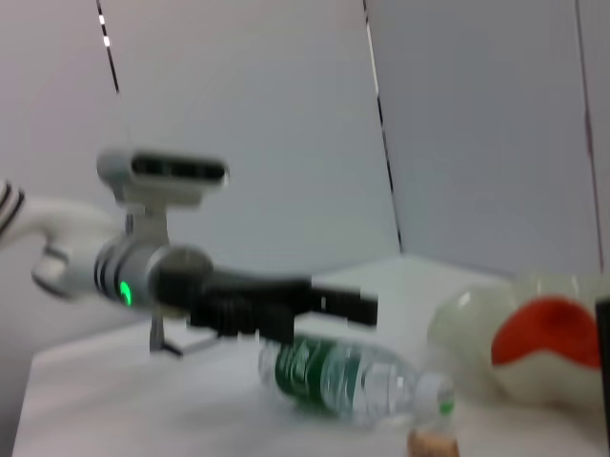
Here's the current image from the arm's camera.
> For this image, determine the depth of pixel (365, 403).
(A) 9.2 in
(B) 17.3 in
B
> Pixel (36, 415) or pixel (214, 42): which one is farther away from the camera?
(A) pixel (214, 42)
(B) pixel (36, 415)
A
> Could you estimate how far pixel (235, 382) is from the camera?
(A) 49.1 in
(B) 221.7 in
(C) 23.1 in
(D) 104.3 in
C
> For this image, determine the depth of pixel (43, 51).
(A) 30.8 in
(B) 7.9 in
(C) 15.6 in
A
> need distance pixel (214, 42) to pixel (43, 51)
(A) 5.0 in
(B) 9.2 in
B
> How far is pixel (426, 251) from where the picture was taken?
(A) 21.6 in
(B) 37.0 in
B
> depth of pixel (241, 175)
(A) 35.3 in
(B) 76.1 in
A
